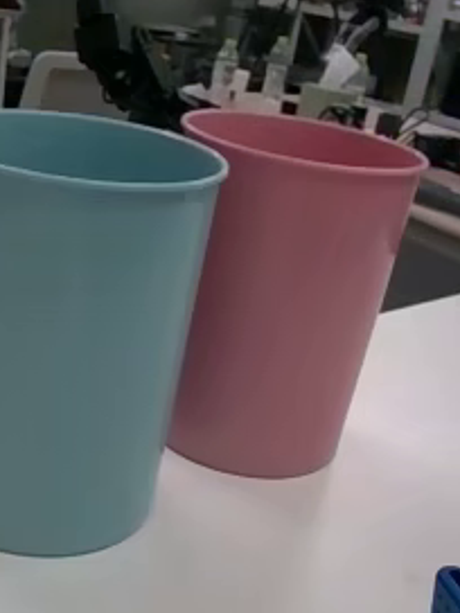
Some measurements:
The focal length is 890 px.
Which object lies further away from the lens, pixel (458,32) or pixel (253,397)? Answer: Pixel (458,32)
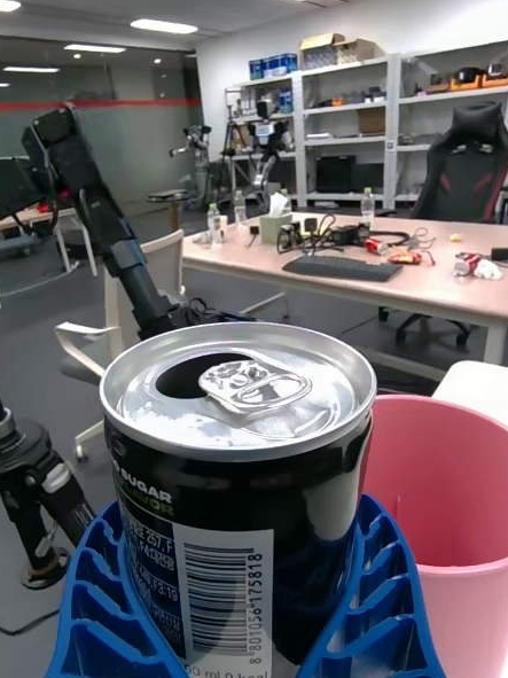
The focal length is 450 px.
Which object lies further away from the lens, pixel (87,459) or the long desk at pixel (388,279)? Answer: Pixel (87,459)
